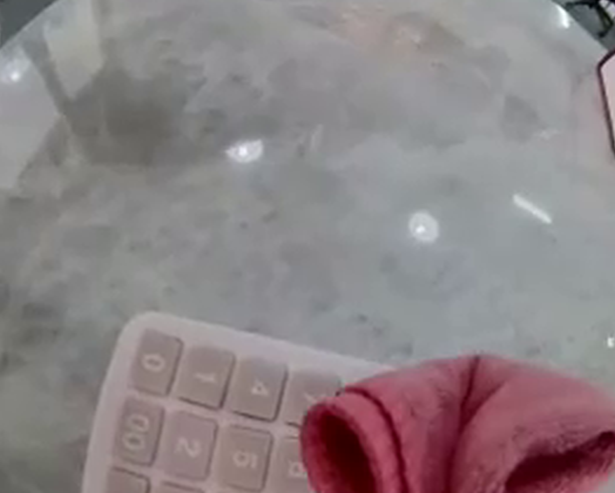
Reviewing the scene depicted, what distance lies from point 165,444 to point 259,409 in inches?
1.24

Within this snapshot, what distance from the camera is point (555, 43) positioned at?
11.80 inches

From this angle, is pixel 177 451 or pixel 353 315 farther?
pixel 353 315

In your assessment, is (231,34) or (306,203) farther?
(231,34)

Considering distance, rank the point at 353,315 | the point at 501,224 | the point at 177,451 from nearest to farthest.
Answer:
the point at 177,451, the point at 353,315, the point at 501,224

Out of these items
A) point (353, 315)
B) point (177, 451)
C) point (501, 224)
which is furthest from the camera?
point (501, 224)

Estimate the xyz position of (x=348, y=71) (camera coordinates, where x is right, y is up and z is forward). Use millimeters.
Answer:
(18, 100, 203)

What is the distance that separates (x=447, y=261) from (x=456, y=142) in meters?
0.08

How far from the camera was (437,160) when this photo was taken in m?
0.19

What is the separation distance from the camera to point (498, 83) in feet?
0.78

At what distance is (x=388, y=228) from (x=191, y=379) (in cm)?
10.5

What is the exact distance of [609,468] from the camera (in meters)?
0.05

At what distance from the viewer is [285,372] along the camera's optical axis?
0.377ft

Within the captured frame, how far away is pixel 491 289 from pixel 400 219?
0.197 feet

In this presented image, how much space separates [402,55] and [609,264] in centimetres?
20.6

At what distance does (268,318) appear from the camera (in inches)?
5.57

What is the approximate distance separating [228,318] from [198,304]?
0.041ft

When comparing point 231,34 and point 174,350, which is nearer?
point 174,350

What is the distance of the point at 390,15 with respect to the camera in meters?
0.24

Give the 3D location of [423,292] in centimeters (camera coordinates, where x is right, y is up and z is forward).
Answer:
(5.2, -2.0, 15.7)

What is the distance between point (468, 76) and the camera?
23.0 cm

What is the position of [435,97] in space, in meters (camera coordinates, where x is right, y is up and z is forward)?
(0.073, 0.096, 0.212)

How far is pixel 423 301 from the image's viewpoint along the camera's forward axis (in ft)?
0.51
